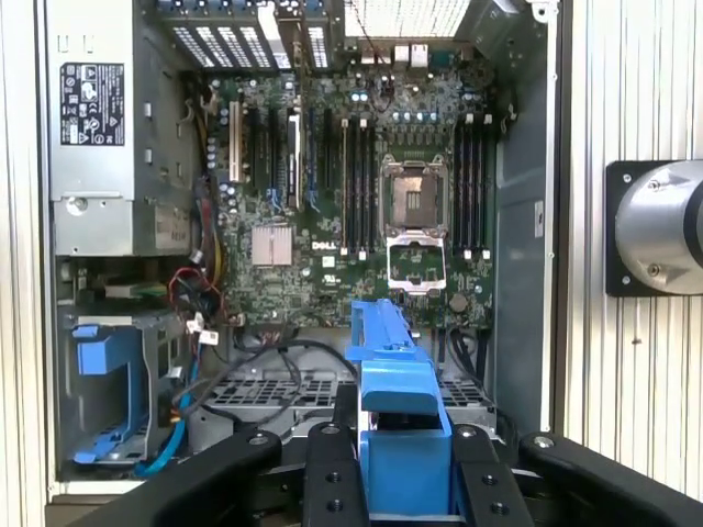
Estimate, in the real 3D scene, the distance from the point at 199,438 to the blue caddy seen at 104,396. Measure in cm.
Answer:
9.8 cm
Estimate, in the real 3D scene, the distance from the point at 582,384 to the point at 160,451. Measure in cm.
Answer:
47.7 cm
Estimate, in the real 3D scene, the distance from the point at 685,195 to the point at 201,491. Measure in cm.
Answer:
52.7 cm
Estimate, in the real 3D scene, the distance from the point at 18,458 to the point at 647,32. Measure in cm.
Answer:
92.2 cm
